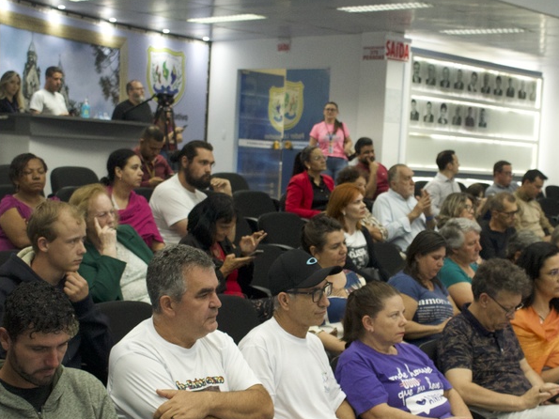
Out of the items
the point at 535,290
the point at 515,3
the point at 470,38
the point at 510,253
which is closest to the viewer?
the point at 535,290

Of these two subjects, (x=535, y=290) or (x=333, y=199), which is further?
(x=333, y=199)

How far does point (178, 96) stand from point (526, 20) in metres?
6.18

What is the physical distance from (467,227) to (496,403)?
1601 mm

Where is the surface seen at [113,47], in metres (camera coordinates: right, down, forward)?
(-2.44, -2.38, 13.23)

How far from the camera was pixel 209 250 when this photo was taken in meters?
4.27

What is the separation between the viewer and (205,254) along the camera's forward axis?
2.65m

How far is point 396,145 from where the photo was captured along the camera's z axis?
1235cm

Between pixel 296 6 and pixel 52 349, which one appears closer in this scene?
pixel 52 349

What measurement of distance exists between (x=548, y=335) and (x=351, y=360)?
1.18 m

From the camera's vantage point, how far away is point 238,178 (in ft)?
27.9

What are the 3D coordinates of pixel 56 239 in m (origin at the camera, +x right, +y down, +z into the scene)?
(-0.73, 0.10, 2.94)

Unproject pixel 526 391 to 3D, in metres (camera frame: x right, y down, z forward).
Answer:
(0.97, 0.72, 3.41)

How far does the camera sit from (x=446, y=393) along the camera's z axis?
3.21 m

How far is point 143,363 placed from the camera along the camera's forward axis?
2.44 metres

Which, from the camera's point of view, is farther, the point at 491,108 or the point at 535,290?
the point at 491,108

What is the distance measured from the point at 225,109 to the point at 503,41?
4.67 meters

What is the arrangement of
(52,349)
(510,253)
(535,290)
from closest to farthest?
1. (52,349)
2. (535,290)
3. (510,253)

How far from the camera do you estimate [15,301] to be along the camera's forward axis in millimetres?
2184

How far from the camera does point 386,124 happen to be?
12.1m

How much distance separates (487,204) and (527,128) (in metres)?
9.03

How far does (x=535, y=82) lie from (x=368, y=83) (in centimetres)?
460

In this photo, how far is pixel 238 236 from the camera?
5450 millimetres
